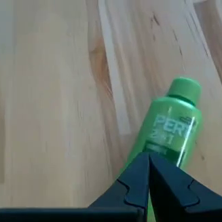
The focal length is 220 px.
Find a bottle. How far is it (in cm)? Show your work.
Location: (172, 128)
Endpoints: (145, 120), (194, 142)
Size in pixels = sqrt((194 - 145)**2 + (142 - 120)**2) = 54 px
Actual size ~ 3.6 cm
Distance from the camera = focal length * actual size / size in pixels = 220 * 3.6 / 54 = 14.7 cm
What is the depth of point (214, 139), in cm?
15.9
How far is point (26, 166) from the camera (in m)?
0.166
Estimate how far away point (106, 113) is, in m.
0.173
